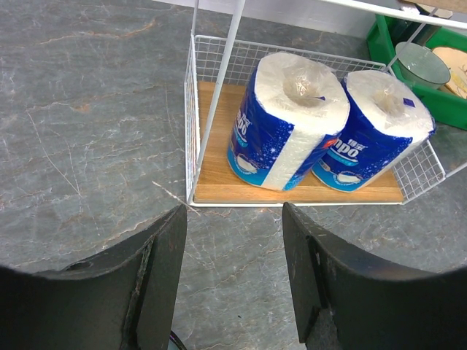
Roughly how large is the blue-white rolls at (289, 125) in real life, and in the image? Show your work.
True size: about 14.6 cm
Edge pixels: (270, 189), (310, 59)
Size in pixels = sqrt((310 - 270)^2 + (189 - 59)^2) = 136 px
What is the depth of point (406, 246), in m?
0.370
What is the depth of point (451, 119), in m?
0.517
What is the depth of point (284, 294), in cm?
30.1
